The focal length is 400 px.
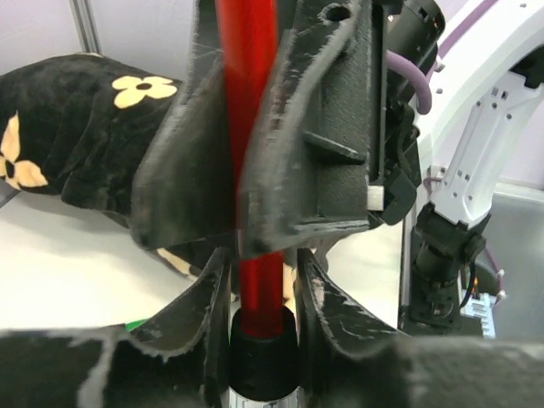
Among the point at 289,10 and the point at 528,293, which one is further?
the point at 528,293

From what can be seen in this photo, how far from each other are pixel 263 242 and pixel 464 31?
31.9 centimetres

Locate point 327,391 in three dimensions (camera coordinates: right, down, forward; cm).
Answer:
(1.0, 3.3, 6.9)

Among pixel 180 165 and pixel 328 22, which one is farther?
pixel 328 22

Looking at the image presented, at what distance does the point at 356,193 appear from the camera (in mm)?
114

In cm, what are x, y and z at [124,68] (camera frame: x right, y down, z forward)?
(-24.9, -22.9, 66.7)

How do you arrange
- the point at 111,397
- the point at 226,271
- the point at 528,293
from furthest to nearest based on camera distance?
the point at 528,293 > the point at 226,271 > the point at 111,397

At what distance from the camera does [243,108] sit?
9.1 cm

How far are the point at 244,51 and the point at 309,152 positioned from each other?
2.8 cm

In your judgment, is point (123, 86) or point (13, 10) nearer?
point (123, 86)

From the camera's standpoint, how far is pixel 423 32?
0.714 ft

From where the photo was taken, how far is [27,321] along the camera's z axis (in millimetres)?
534

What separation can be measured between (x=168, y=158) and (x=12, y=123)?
661 millimetres

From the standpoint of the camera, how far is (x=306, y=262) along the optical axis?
0.12 m

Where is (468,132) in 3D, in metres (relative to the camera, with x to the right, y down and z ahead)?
(0.224, -0.081, 0.447)

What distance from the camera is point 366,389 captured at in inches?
1.95

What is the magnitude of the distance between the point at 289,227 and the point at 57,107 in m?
0.64

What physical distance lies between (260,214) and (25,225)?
74.2cm

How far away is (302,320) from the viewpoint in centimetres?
11.1

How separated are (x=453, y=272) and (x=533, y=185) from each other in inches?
14.98

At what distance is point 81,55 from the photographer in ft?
2.35

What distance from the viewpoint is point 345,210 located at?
0.11 m

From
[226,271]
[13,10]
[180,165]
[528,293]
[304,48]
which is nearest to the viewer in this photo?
[180,165]
